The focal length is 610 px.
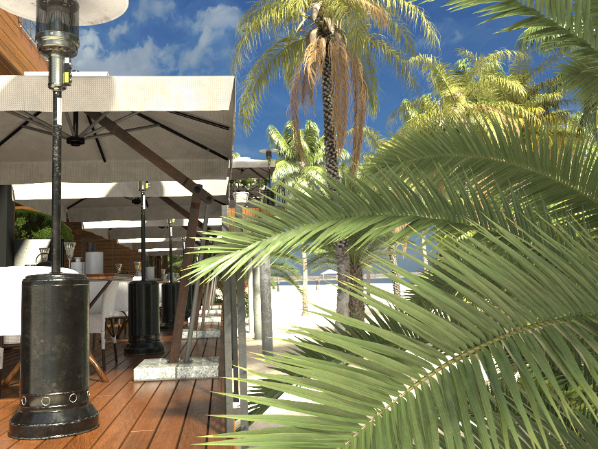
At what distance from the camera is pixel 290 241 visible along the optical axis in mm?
2384

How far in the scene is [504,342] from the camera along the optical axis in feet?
4.17

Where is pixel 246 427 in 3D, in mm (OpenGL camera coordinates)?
(-221, -857, -2587)

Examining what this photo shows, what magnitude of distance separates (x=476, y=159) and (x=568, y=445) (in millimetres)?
1826

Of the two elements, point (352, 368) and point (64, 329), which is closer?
point (352, 368)

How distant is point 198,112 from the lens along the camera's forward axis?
4590 mm

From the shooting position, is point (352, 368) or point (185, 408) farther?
point (185, 408)

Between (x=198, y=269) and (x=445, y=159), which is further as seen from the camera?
(x=445, y=159)

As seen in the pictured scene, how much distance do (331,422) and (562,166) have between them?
2509mm

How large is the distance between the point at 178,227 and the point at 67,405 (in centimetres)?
987

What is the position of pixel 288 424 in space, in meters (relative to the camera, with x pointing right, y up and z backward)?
(-0.02, -0.34, -1.05)

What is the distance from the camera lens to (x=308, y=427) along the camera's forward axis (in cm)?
106

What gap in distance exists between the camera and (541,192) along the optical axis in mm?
3110

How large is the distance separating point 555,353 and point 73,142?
4105 millimetres

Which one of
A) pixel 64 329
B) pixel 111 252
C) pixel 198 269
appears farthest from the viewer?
pixel 111 252

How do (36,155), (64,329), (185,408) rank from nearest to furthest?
(64,329) → (185,408) → (36,155)

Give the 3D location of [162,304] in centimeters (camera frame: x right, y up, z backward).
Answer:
(-212, -125, -941)

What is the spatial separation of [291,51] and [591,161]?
17.8 meters

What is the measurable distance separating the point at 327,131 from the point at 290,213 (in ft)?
51.9

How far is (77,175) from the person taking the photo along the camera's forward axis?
574 cm

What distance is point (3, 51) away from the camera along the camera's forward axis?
592cm

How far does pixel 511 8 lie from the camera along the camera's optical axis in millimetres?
2074

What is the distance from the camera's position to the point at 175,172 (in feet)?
15.3
